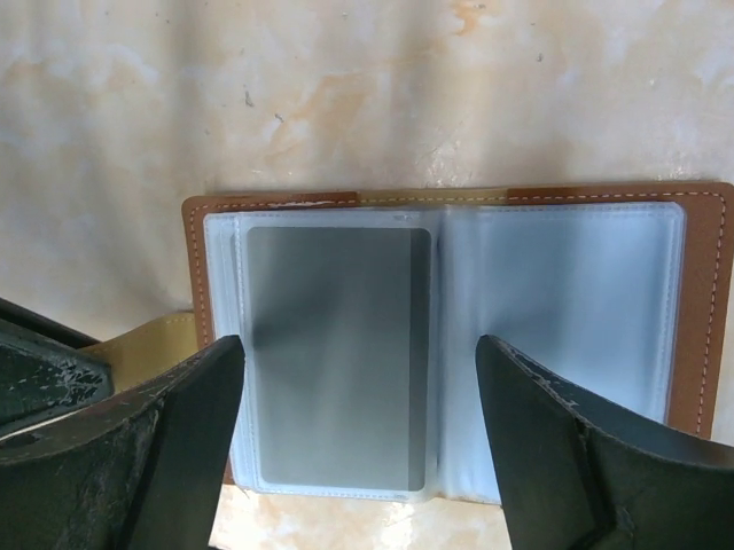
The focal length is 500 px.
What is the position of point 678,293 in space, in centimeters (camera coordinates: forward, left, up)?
(13.6, -8.7, -0.5)

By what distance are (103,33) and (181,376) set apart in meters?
0.13

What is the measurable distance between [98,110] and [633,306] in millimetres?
183

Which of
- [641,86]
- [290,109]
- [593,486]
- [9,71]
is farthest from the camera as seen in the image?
[9,71]

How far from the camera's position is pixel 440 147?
5.71 inches

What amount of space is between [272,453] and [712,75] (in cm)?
17.1

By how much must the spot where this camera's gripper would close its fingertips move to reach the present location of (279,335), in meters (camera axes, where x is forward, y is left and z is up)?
(0.010, 0.026, 0.002)

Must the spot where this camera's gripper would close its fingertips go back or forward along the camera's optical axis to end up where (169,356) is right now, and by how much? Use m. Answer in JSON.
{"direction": "forward", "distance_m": 0.030}

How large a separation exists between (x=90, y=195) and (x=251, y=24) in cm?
8.6

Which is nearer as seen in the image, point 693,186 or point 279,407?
point 693,186

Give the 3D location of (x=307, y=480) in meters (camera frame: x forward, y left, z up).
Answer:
(0.169, 0.020, -0.070)

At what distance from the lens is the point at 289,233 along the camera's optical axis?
0.493 feet

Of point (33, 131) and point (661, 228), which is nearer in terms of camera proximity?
point (661, 228)

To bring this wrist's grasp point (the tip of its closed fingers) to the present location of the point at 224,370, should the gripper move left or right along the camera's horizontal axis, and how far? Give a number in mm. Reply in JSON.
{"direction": "left", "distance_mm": 35}

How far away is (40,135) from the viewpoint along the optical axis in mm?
179

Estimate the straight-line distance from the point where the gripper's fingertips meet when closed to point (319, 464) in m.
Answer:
0.05

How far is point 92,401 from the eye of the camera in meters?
0.15

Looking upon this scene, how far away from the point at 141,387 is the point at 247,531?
0.409 feet

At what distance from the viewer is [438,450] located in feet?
0.52

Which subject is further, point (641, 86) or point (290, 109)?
point (290, 109)

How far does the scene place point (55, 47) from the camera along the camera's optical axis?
169mm

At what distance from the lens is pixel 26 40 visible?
17.1 centimetres

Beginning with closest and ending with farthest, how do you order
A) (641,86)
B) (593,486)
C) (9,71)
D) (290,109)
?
(593,486) → (641,86) → (290,109) → (9,71)

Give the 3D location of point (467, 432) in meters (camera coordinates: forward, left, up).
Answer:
(0.156, -0.032, -0.050)

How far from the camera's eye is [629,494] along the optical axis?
63 millimetres

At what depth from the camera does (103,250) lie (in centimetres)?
18.3
